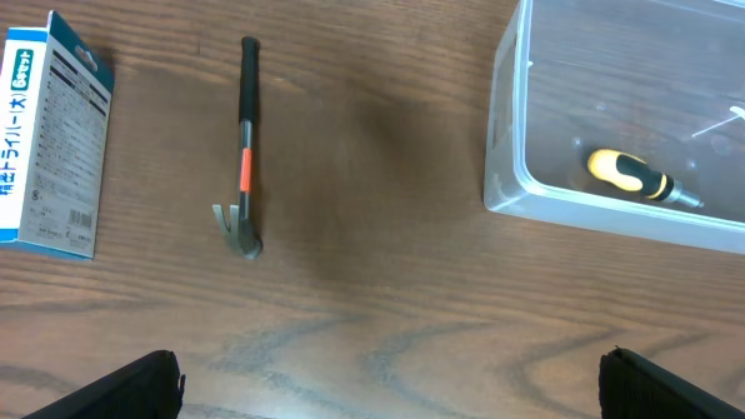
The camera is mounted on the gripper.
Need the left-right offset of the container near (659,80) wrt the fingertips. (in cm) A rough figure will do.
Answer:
Right: 26 cm
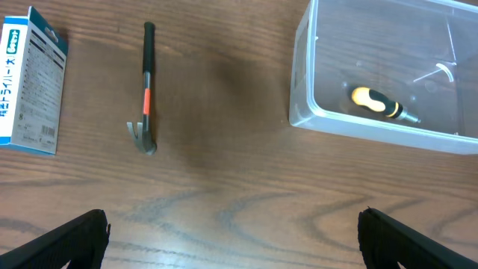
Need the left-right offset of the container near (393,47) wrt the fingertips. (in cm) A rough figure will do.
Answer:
Right: 26 cm
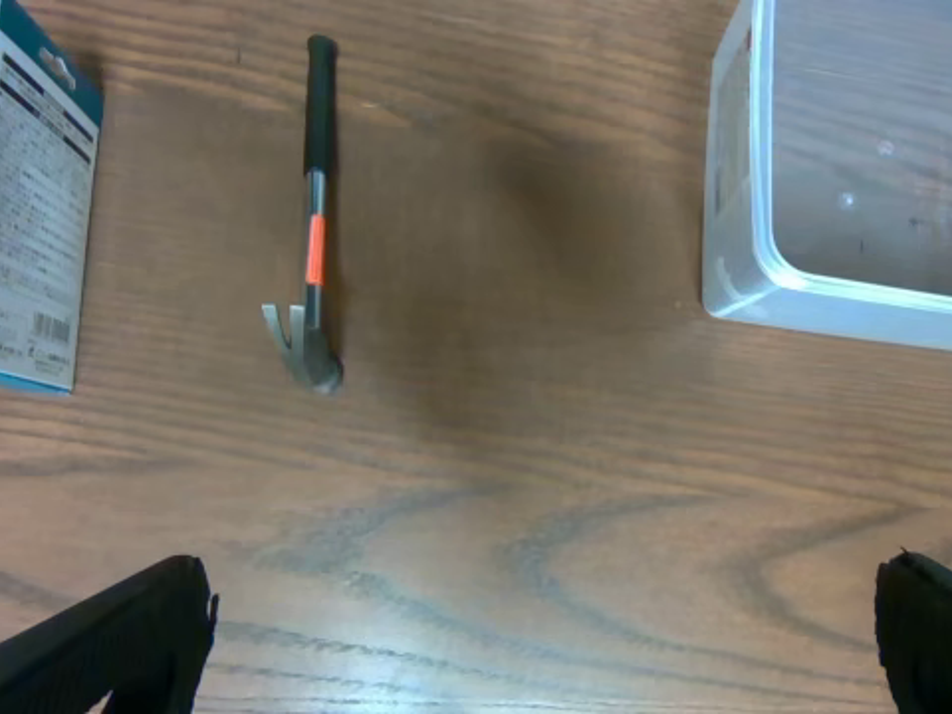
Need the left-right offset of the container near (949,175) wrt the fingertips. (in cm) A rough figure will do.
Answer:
Right: 23 cm
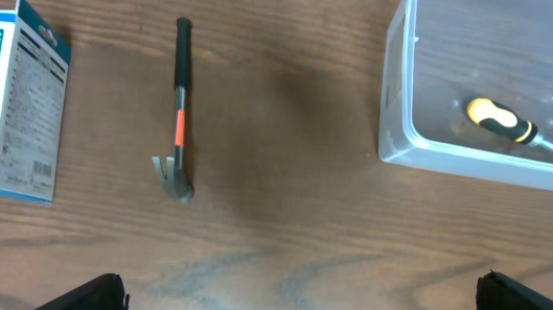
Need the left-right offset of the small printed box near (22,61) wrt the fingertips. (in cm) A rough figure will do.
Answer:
Left: 22 cm
